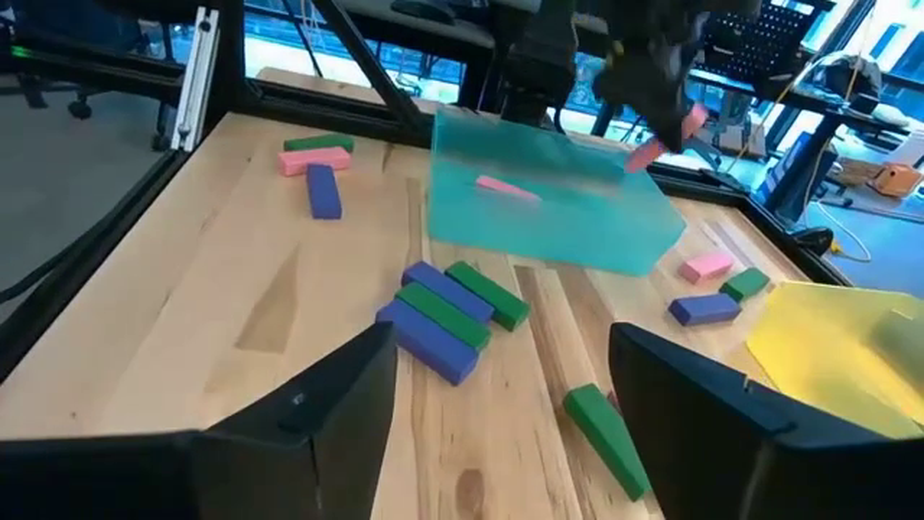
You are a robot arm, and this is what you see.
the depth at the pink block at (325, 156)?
494 mm
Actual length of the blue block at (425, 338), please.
77 mm
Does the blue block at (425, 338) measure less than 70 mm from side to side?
yes
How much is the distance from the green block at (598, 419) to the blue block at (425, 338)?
127 mm
